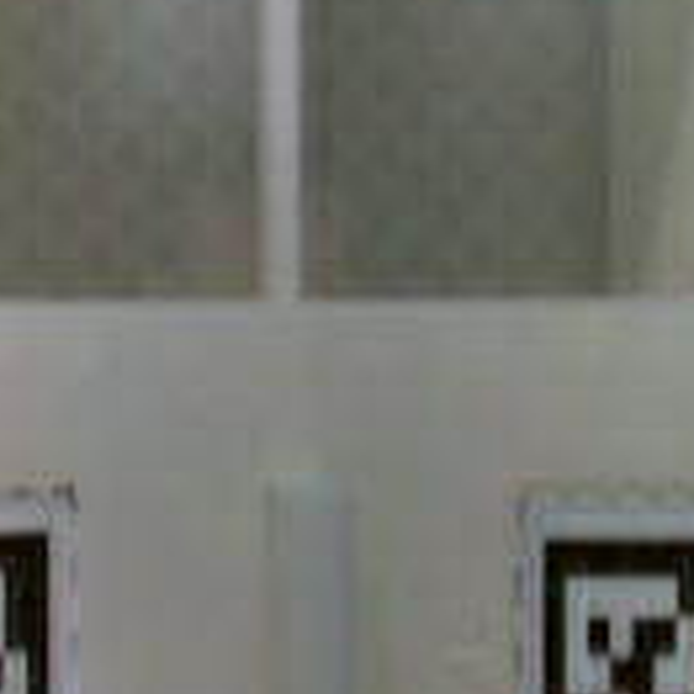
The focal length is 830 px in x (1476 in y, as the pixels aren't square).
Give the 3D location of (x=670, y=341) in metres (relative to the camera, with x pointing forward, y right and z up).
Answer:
(0.098, 0.036, 0.000)

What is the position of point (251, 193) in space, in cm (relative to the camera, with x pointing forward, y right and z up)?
(14.5, -1.7, 1.5)

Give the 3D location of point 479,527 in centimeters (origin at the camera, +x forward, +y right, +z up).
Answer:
(9.5, 1.5, -1.1)

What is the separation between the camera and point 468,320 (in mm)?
95

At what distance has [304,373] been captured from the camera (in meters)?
0.092

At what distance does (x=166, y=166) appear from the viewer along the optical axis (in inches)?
5.64

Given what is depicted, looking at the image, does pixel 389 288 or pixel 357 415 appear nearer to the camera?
pixel 357 415

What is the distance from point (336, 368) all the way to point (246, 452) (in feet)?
0.037

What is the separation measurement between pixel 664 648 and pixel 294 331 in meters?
0.046

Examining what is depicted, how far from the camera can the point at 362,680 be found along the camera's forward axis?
0.093 m

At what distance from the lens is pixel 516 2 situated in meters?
0.153

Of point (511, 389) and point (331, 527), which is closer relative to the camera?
point (331, 527)

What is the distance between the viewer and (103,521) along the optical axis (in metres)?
0.089

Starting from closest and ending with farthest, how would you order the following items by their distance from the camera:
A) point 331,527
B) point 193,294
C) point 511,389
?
point 331,527
point 511,389
point 193,294

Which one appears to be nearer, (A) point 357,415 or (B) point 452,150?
(A) point 357,415

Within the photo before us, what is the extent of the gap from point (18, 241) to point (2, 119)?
1.2cm

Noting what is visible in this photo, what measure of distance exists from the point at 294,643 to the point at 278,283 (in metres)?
0.039

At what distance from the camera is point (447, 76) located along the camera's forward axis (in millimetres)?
151

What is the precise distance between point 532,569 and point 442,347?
1.7 centimetres

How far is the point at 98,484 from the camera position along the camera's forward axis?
89mm

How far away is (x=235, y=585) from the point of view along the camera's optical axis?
91 mm

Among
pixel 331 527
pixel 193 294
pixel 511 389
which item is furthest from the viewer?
pixel 193 294
